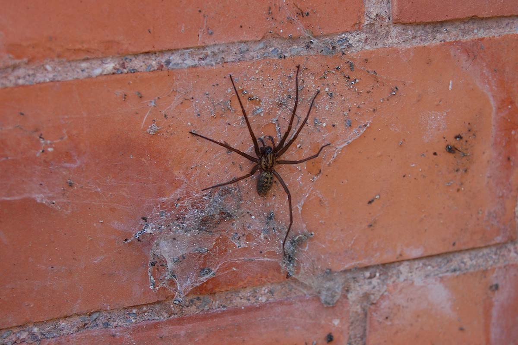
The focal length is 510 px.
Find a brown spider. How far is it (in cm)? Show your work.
Position in the image: (268, 153)
Endpoints: (284, 254), (298, 65)
Size in the image = √((298 − 284)² + (254 − 65)²) = 190 px
Actual size ≈ 6.5 cm
Distance = focal length × actual size / size in the image = 510 × 6.5 / 190 = 17.4 cm
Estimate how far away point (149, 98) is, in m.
0.161
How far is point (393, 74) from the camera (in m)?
0.172
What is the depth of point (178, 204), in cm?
17.0
